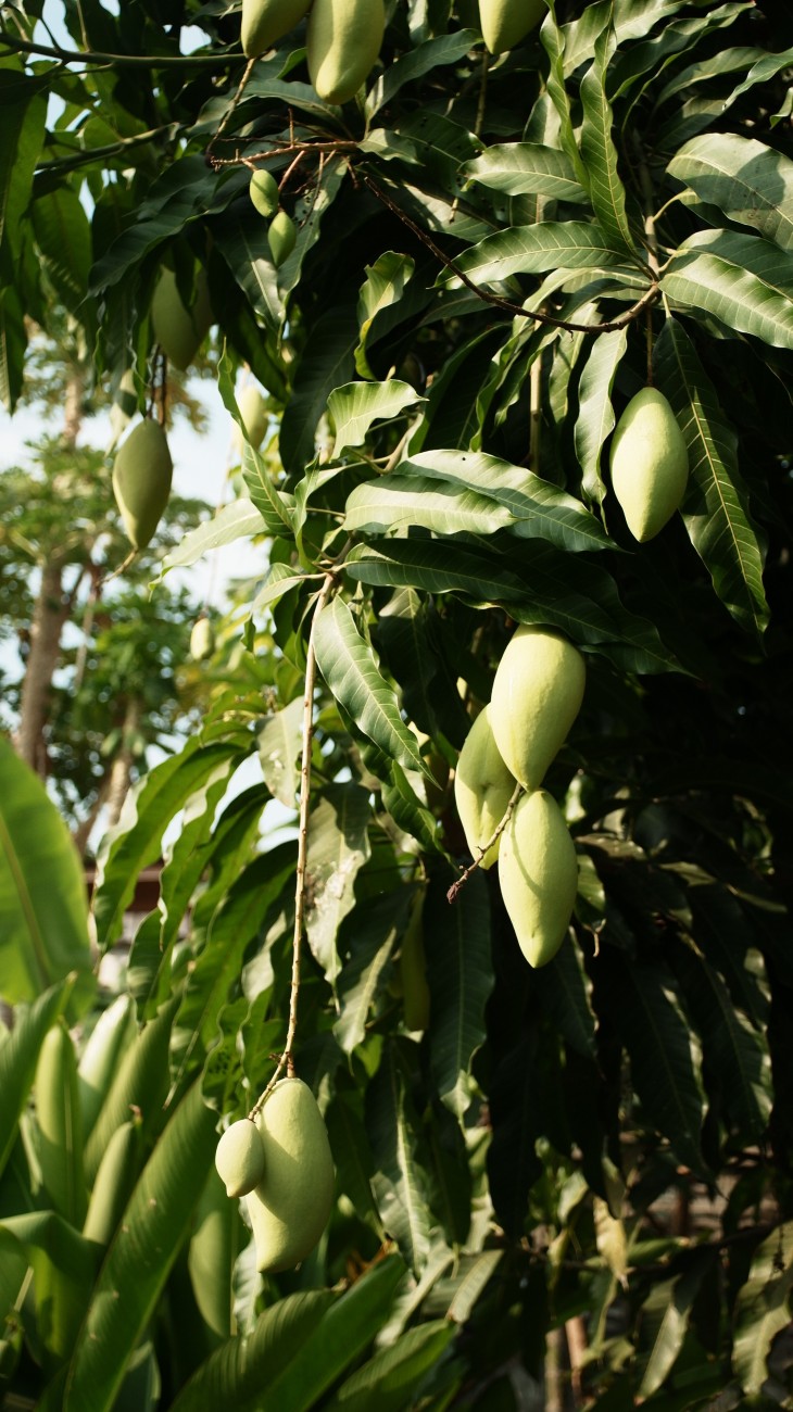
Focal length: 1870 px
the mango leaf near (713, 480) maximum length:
200 millimeters
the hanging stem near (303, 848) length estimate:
330 millimeters
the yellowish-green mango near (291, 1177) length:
103 millimeters
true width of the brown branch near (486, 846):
5 millimeters
